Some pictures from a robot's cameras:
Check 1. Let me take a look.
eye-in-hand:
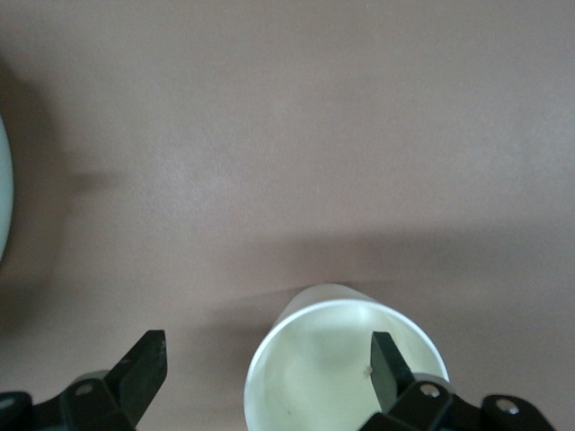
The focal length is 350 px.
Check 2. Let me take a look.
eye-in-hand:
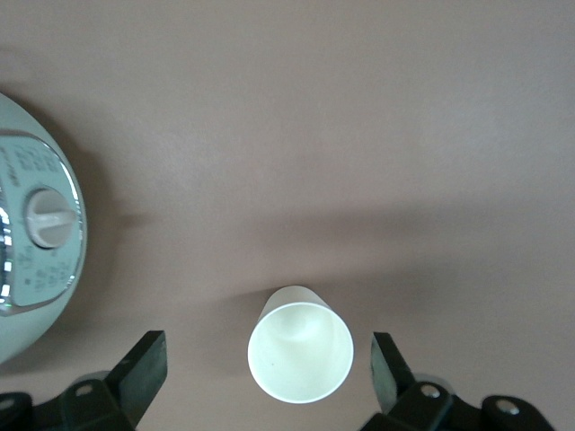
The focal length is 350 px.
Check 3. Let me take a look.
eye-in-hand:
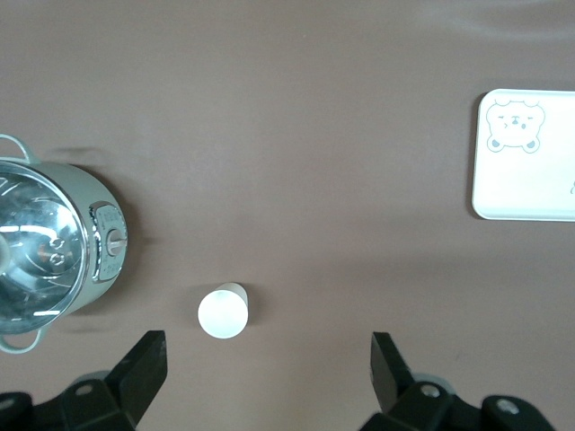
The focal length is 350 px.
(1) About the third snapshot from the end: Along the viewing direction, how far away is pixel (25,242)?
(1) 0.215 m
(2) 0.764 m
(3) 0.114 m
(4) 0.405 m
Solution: 1
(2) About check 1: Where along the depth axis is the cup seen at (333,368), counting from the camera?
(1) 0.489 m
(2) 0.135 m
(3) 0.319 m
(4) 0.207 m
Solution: 4
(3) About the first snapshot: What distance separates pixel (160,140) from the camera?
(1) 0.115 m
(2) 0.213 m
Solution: 2
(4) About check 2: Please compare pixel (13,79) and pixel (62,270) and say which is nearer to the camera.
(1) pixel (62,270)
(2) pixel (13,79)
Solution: 1
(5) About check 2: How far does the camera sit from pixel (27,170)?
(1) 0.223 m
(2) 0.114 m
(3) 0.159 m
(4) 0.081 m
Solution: 1
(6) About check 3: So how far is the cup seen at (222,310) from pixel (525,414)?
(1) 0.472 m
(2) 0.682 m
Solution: 1
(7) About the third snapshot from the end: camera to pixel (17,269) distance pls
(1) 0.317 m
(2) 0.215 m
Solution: 2
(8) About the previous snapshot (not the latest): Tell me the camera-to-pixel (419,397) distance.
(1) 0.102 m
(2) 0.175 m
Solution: 1
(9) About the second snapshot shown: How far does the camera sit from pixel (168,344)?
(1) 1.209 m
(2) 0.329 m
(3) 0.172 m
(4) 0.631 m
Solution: 2
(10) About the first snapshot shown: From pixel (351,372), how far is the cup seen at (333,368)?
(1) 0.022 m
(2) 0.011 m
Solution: 2
